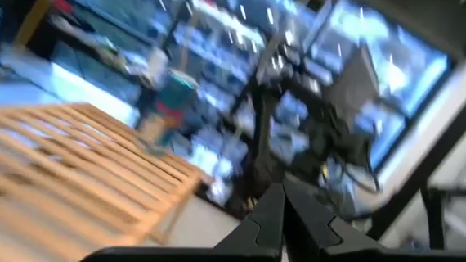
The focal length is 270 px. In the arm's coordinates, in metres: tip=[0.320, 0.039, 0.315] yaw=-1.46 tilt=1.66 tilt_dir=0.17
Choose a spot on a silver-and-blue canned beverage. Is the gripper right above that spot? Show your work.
Silver-and-blue canned beverage: at (163, 119)
Going straight down, the gripper lands: below the image
Gap right in the image ≈ -0.127 m
Gap up in the image ≈ 0.302 m
Image right, in the arm's axes = (cos(yaw), sin(yaw)) = (cos(-1.46), sin(-1.46)) = (0.111, -0.994)
Image up, in the arm's axes = (-sin(yaw), cos(yaw)) = (0.994, 0.111)
Move = gap right × image right + gap up × image up = -0.127 × (0.111, -0.994) + 0.302 × (0.994, 0.111) = (0.286, 0.160) m
New position = tip + move = (0.320, 0.039) + (0.286, 0.160) = (0.606, 0.199) m
Length of the move = √(0.286² + 0.160²) = 0.328 m
Lined up (within 0.02 m)? 0.328 ≥ 0.02, so no
